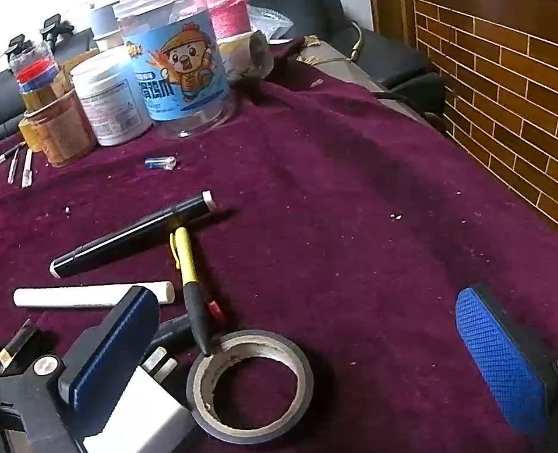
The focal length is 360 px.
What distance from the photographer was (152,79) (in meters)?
0.324

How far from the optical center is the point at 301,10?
119.4cm

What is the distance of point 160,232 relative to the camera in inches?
9.78

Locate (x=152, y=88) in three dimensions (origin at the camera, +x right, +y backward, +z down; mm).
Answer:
(-131, -331, -137)

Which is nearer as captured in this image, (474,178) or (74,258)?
(474,178)

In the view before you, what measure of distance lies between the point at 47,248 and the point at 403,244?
29.4 centimetres

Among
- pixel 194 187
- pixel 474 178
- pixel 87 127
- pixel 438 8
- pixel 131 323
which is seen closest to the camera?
pixel 131 323

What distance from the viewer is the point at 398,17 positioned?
1.181 metres

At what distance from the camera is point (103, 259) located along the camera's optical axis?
0.804ft

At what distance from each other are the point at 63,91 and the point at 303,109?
0.295m

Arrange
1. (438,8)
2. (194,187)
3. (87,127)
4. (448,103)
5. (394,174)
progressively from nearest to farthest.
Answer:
(394,174), (194,187), (87,127), (438,8), (448,103)

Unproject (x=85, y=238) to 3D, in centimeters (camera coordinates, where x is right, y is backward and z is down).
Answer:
(-16.6, -27.7, 1.4)

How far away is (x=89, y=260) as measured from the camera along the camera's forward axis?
0.796ft

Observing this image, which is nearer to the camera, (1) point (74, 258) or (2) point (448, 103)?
(1) point (74, 258)

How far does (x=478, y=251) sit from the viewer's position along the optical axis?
17.1 cm

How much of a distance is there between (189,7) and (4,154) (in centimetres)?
45.9

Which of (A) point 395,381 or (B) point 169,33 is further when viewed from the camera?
(B) point 169,33

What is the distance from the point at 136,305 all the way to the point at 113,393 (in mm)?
28

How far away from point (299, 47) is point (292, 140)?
0.936 ft

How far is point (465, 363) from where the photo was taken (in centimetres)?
14.4

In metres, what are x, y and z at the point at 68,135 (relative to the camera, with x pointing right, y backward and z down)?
(-0.263, -0.379, -0.103)

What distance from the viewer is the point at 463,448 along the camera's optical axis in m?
0.115

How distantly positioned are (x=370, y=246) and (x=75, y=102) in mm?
381
